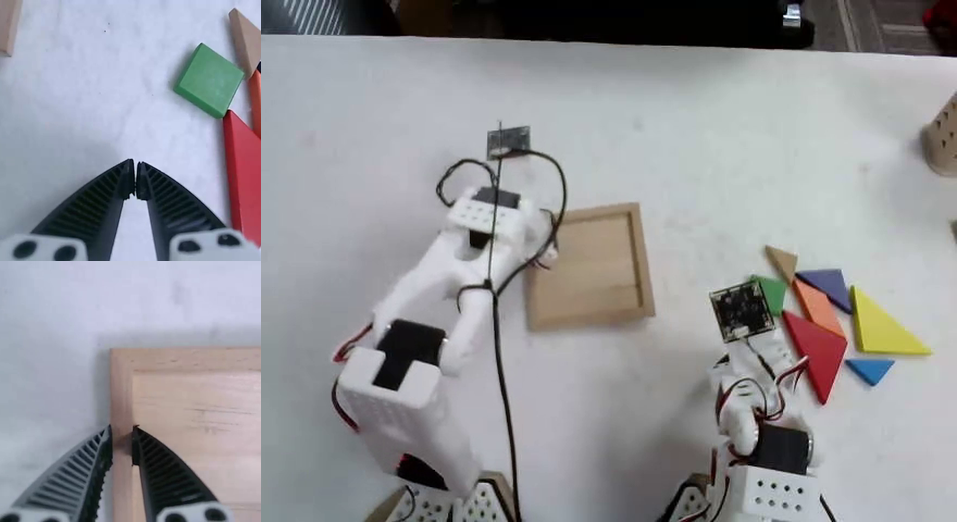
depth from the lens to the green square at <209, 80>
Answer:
About 14.4 centimeters.
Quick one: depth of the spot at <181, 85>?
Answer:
About 14.2 centimeters.
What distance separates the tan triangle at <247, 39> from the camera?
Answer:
About 15.6 centimeters.
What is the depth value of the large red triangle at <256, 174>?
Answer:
About 14.7 centimeters.
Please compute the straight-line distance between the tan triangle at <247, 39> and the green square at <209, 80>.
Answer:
About 4.3 centimeters.
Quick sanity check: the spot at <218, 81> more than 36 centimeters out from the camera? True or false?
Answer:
False.
